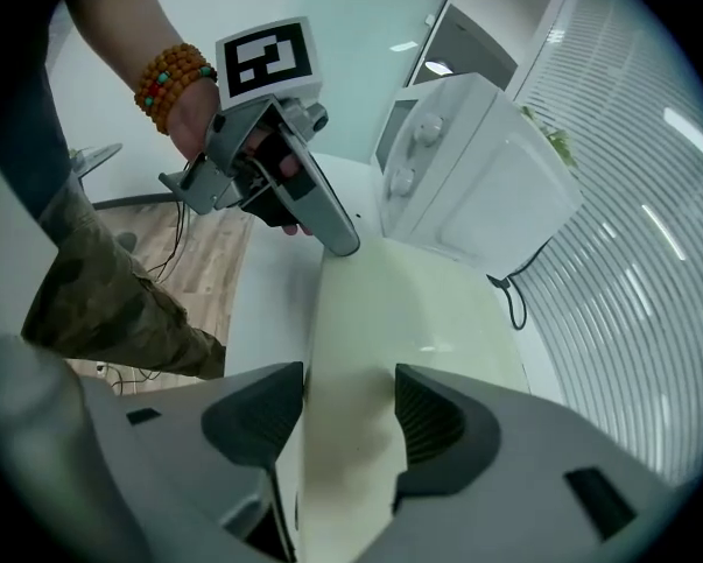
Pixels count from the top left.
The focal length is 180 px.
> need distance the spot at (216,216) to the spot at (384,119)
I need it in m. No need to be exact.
1.52 m
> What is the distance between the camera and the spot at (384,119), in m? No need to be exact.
1.01 m
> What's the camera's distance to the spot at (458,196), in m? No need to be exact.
0.19 m
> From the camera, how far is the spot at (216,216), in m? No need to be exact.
1.20 m
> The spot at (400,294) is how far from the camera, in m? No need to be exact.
0.13 m
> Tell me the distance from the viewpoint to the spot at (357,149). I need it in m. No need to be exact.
1.18 m
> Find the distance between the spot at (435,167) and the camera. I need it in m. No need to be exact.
0.17 m
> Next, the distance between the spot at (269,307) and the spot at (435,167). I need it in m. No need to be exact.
0.24 m
